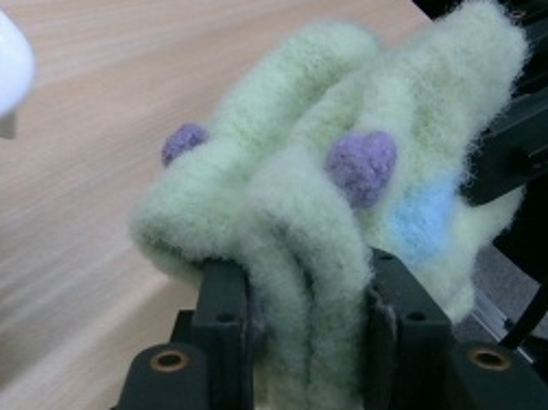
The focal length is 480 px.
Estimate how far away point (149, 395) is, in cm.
6.0
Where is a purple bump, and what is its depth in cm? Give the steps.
Position in the image: (363, 153)
Edge pixels: (346, 136), (384, 189)
Span in the image = √((384 − 346)² + (189 − 136)²) = 65 px
Real span ≈ 1.2 cm
Depth = focal length × real span ÷ span in the image = 480 × 1.2 ÷ 65 = 8.9 cm
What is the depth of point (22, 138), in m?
0.185
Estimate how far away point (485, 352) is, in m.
0.068
